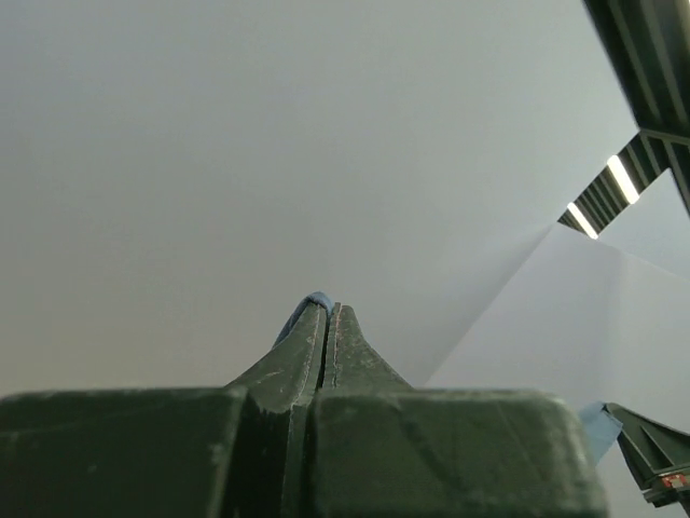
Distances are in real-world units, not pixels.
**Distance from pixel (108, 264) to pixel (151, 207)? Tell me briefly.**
Approximately 11.3 cm.

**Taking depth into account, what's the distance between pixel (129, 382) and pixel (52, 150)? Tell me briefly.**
About 41.6 cm.

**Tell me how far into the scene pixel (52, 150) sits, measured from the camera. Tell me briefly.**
It's about 52.1 cm away.

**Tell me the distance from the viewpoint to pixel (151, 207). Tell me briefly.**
Looks like 60.5 cm.

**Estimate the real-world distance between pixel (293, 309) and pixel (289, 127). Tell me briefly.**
My estimate is 33.7 cm.

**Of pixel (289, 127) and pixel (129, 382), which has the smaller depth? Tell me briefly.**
That would be pixel (289, 127).

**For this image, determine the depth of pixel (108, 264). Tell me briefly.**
62.5 cm, roughly.

